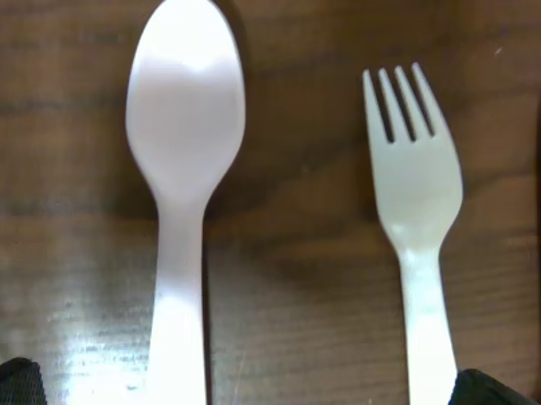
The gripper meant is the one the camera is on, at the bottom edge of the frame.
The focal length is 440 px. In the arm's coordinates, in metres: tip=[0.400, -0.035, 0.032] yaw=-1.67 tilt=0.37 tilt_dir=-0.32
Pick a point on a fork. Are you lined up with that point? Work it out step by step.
Fork: at (415, 160)
Where the gripper would land: (231, 340)
Gap right in the image ≈ 0.053 m
Gap up in the image ≈ 0.055 m
Image right, in the arm's axes = (cos(yaw), sin(yaw)) = (cos(-1.67), sin(-1.67)) = (-0.099, -0.995)
Image up, in the arm's axes = (-sin(yaw), cos(yaw)) = (0.995, -0.099)
Move = gap right × image right + gap up × image up = 0.053 × (-0.099, -0.995) + 0.055 × (0.995, -0.099) = (0.049, -0.058) m
Target = tip + move = (0.400, -0.035) + (0.049, -0.058) = (0.449, -0.093) m
Length of the move = √(0.049² + (-0.058)²) = 0.076 m
Lined up (within 0.02 m)? 0.076 ≥ 0.02, so no
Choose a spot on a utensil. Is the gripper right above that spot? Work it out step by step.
Utensil: at (185, 86)
Where the gripper would land: (231, 340)
Gap right in the image ≈ -0.013 m
Gap up in the image ≈ 0.076 m
Image right, in the arm's axes = (cos(yaw), sin(yaw)) = (cos(-1.67), sin(-1.67)) = (-0.099, -0.995)
Image up, in the arm's axes = (-sin(yaw), cos(yaw)) = (0.995, -0.099)
Move = gap right × image right + gap up × image up = -0.013 × (-0.099, -0.995) + 0.076 × (0.995, -0.099) = (0.077, 0.005) m
Target = tip + move = (0.400, -0.035) + (0.077, 0.005) = (0.477, -0.030) m
Length of the move = √(0.077² + 0.005²) = 0.077 m
Lined up (within 0.02 m)? 0.077 ≥ 0.02, so no
